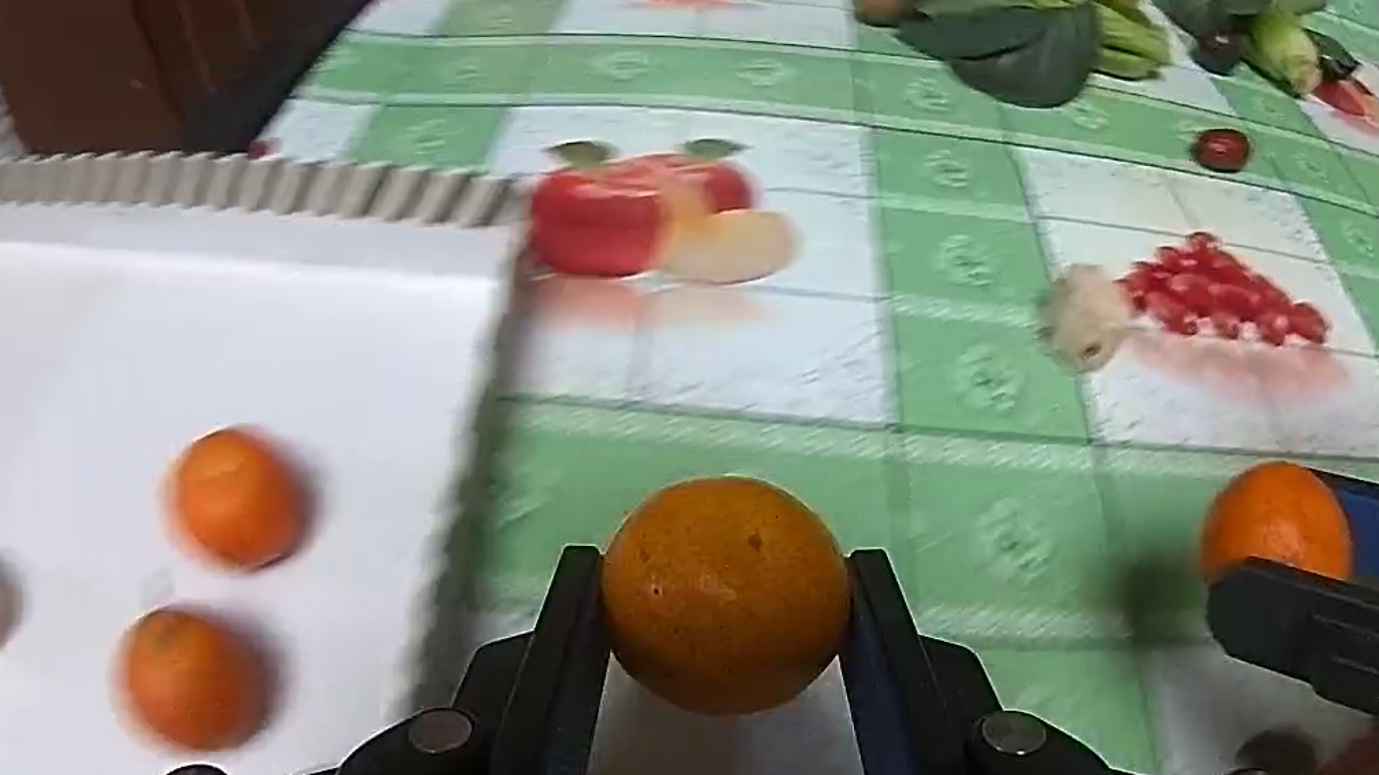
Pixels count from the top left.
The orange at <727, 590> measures 1.2 inches across.
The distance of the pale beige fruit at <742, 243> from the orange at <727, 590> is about 6.9 inches.
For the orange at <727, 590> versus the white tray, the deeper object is the white tray.
